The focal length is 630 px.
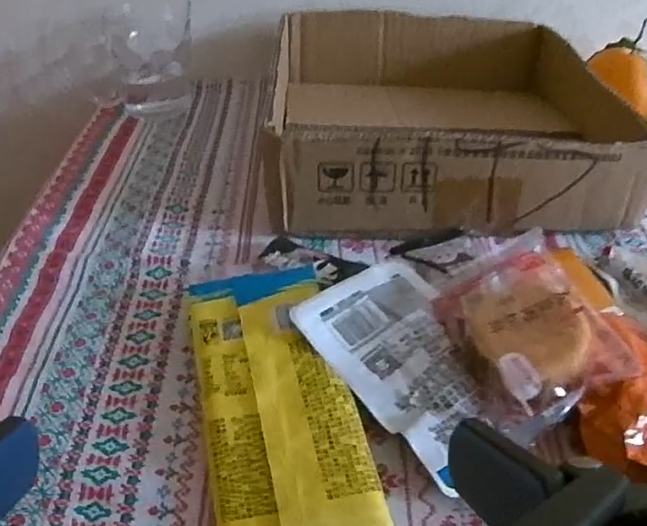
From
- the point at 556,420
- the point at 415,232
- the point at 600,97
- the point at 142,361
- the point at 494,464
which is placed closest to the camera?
the point at 494,464

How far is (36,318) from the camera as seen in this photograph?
326mm

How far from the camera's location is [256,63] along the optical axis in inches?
23.31

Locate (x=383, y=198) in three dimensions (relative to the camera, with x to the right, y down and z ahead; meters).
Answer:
(0.036, -0.038, 0.373)

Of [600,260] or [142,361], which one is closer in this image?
[142,361]

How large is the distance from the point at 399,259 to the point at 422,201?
0.043 meters

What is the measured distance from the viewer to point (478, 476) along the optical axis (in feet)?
0.398

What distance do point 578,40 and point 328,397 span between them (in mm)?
503

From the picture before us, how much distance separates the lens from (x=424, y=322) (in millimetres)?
298

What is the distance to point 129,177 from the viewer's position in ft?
1.486

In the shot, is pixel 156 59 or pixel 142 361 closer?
pixel 142 361

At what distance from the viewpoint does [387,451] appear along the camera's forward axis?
0.263 meters

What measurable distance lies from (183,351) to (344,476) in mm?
116

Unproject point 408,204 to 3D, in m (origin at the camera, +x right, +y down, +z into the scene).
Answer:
(0.051, -0.035, 0.376)

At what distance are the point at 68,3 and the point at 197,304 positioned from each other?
1.322 feet

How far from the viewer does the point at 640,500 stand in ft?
0.275

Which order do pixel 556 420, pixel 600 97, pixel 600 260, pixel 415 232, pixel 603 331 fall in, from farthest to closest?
pixel 600 97 > pixel 415 232 > pixel 600 260 > pixel 603 331 > pixel 556 420

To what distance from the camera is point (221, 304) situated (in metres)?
0.306

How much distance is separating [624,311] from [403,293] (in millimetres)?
128

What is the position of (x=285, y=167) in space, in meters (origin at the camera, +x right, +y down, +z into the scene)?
(-0.021, -0.055, 0.357)

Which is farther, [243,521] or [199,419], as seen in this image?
[199,419]

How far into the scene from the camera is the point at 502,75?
22.72 inches

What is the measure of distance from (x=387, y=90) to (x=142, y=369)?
0.376m
